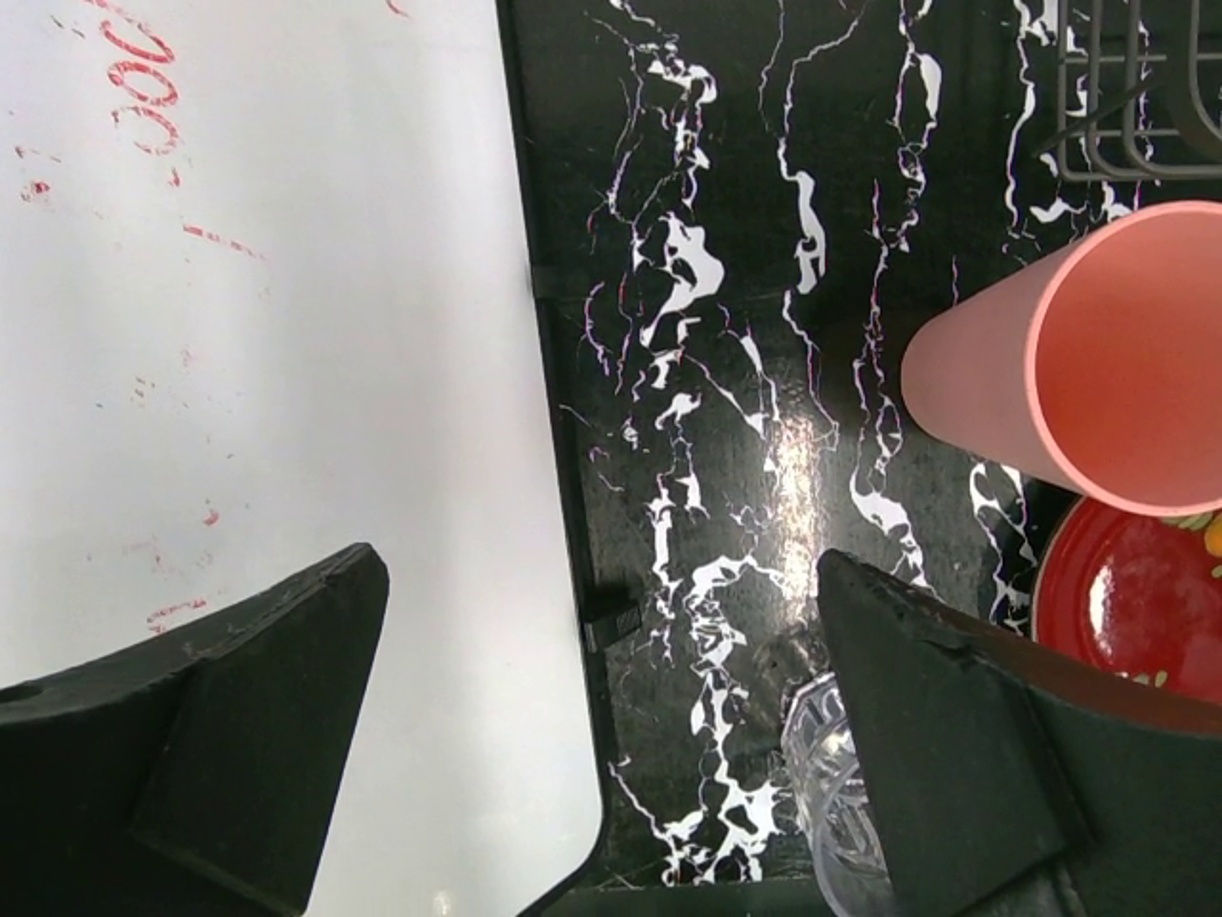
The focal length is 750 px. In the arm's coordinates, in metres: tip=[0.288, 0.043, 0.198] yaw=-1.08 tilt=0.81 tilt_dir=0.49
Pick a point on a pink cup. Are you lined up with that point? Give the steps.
Pink cup: pixel (1075, 373)
Where the gripper would land if lowered straight down: (608, 485)
Error right in the picture ≈ 0.189 m
Error up in the picture ≈ 0.051 m
Picture right, in the arm's axes = (cos(yaw), sin(yaw)) = (cos(-1.08), sin(-1.08)) = (0.471, -0.882)
Picture up, in the arm's axes = (-sin(yaw), cos(yaw)) = (0.882, 0.471)
Move = error right · picture right + error up · picture up = 0.189 · (0.471, -0.882) + 0.051 · (0.882, 0.471) = (0.134, -0.143) m
Target = tip + move = (0.288, 0.043) + (0.134, -0.143) = (0.422, -0.100) m
Length of the move = √(0.134² + (-0.143)²) = 0.196 m
Lined up (within 0.02 m)? 0.196 ≥ 0.02, so no
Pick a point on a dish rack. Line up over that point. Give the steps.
Dish rack: pixel (1148, 138)
Where the gripper would land if lowered straight down: (608, 485)
Error right in the picture ≈ 0.236 m
Error up in the picture ≈ 0.156 m
Picture right, in the arm's axes = (cos(yaw), sin(yaw)) = (cos(-1.08), sin(-1.08)) = (0.471, -0.882)
Picture up, in the arm's axes = (-sin(yaw), cos(yaw)) = (0.882, 0.471)
Move = error right · picture right + error up · picture up = 0.236 · (0.471, -0.882) + 0.156 · (0.882, 0.471) = (0.249, -0.135) m
Target = tip + move = (0.288, 0.043) + (0.249, -0.135) = (0.537, -0.092) m
Length of the move = √(0.249² + (-0.135)²) = 0.283 m
Lined up to begin with (within 0.02 m)? 0.283 ≥ 0.02, so no
